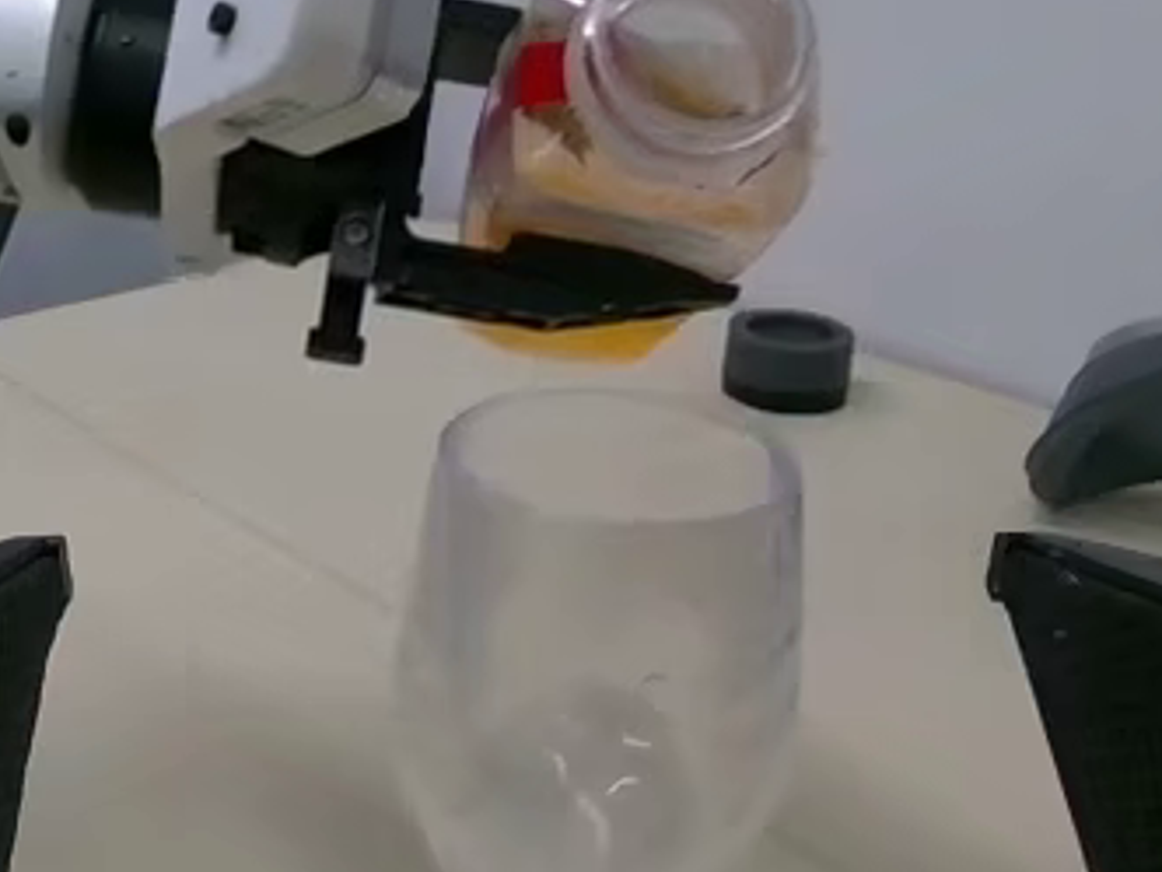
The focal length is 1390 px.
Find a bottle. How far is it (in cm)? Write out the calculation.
Location: (645, 124)
Endpoints: (497, 75), (816, 119)
Span in the image = √((816 - 497)² + (119 - 75)²) = 322 px
True span ≈ 5.5 cm
Distance = focal length · true span / span in the image = 1390 · 5.5 / 322 = 23.7 cm
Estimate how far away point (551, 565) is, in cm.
20.7
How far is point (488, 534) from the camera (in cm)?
21.2
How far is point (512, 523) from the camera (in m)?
0.209
